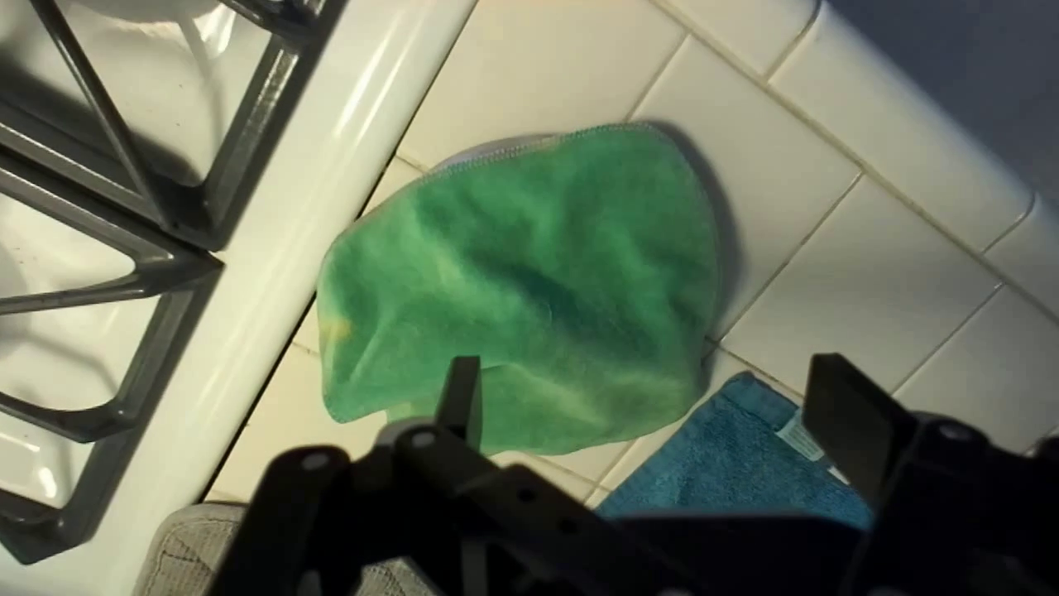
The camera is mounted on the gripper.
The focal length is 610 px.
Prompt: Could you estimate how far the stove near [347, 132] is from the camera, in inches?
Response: Maybe 10.8 inches.

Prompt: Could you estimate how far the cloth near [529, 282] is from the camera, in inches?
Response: Maybe 10.0 inches.

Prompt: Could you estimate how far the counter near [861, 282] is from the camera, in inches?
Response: Maybe 12.4 inches.

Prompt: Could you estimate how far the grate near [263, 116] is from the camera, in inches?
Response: Maybe 10.5 inches.

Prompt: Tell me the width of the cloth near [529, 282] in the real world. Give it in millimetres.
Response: I'd put it at 208 millimetres.

